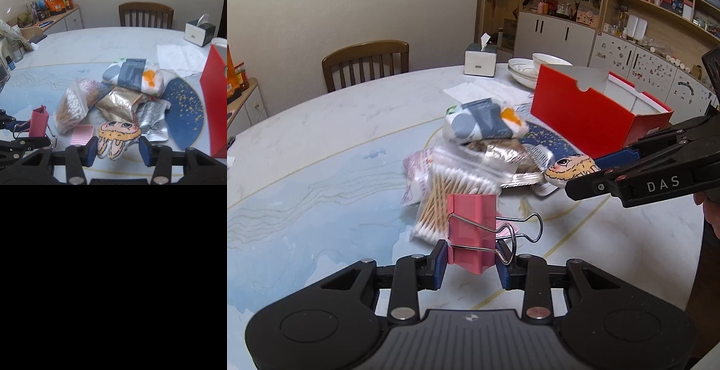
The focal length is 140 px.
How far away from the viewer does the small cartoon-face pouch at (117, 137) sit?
133 mm.
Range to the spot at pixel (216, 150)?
171 mm.
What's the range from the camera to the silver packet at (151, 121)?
236 mm.
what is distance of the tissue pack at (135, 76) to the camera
259 mm.
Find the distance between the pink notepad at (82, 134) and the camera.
243 mm.
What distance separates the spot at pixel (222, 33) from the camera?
2199 mm.
